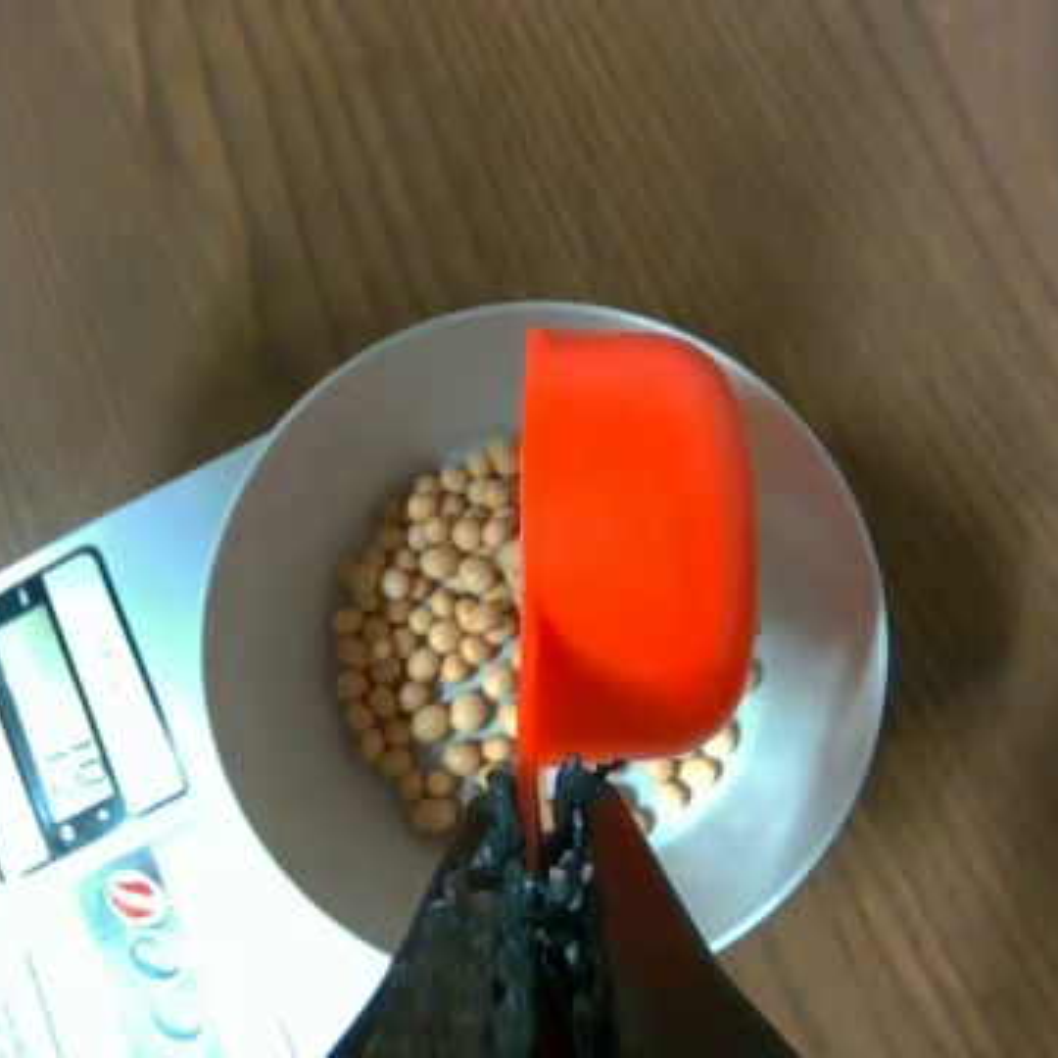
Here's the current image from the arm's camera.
To reach the white bowl at pixel (418,398), the scoop at pixel (633,442) would have to move horizontally in the image, toward the left.
Horizontal centring requires the white scale at pixel (189,965) to move toward the right.
Pushing the white scale at pixel (189,965) to the scoop at pixel (633,442) moves it, in depth from the camera, closer
the scoop at pixel (633,442) is the destination; in depth from the camera, the white bowl at pixel (418,398) goes closer
the on-screen vertical direction for getting the white bowl at pixel (418,398) to the white scale at pixel (189,965) is down
The vertical direction in the picture that takes the white scale at pixel (189,965) to the scoop at pixel (633,442) is up.
